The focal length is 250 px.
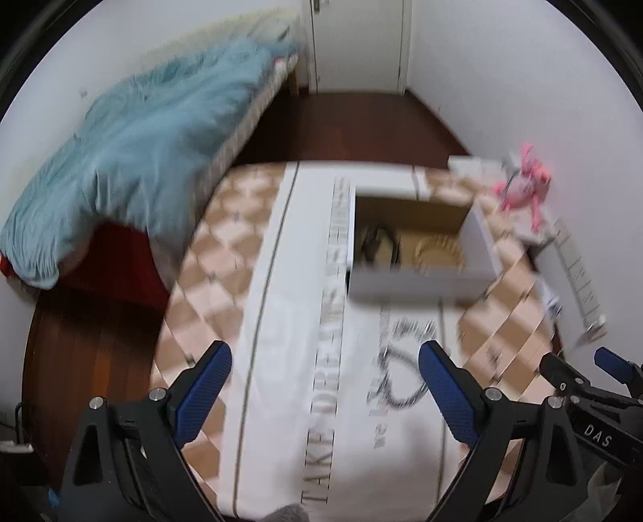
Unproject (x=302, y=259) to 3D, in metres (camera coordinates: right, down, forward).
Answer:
(-0.028, -0.018, 0.336)

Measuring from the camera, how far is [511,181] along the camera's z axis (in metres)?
0.682

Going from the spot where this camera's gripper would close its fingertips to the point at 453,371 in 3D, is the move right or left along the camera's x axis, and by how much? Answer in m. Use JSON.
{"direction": "right", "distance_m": 0.050}

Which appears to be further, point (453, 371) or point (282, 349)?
point (282, 349)

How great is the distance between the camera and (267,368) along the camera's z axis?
0.854 feet

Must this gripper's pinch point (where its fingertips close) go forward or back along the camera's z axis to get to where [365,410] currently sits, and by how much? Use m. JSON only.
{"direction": "forward", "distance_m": 0.100}

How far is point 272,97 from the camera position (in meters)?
0.905

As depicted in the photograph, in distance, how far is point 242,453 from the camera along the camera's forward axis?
0.206 metres

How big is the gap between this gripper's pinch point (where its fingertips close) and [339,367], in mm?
147

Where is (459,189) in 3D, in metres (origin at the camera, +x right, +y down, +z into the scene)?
(0.267, -0.163, 0.408)

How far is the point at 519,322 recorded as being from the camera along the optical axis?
26.4cm

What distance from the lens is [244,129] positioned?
63.5 cm

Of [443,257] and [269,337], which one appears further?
[443,257]

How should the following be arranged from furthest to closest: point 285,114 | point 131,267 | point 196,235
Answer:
point 285,114 → point 131,267 → point 196,235

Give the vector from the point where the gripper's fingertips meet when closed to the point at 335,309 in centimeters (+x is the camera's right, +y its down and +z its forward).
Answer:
(1.5, 1.0, 16.5)

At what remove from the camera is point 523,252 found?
0.325 meters

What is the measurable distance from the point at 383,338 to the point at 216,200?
0.372 meters

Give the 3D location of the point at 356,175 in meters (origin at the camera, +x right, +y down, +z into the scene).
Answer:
(0.062, -0.182, 0.432)

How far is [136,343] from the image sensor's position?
2.348 ft

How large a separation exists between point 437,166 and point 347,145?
0.532 metres

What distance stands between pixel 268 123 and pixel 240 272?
165.7 cm

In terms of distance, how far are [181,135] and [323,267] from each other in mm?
372

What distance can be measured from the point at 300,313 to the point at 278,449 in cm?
16.4

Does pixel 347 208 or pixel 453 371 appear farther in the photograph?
pixel 347 208

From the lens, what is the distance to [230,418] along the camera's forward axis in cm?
22.8

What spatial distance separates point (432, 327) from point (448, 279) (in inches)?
2.60

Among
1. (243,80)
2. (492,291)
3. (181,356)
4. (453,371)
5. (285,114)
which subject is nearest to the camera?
(453,371)
